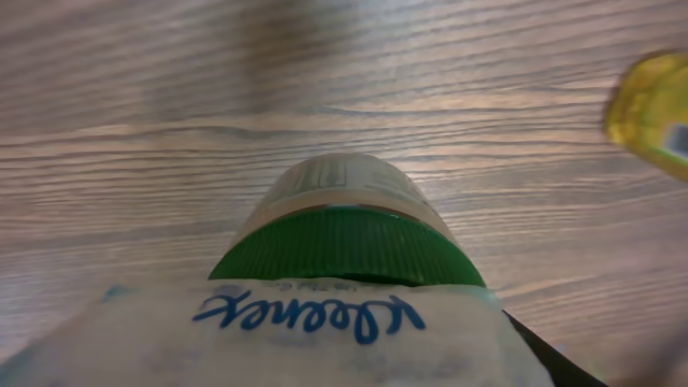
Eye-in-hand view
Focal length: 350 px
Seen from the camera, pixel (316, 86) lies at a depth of 21 centimetres.
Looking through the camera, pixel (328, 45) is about 20 centimetres away.
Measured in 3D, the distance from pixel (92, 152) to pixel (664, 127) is 33 centimetres.
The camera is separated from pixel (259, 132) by 22 centimetres.
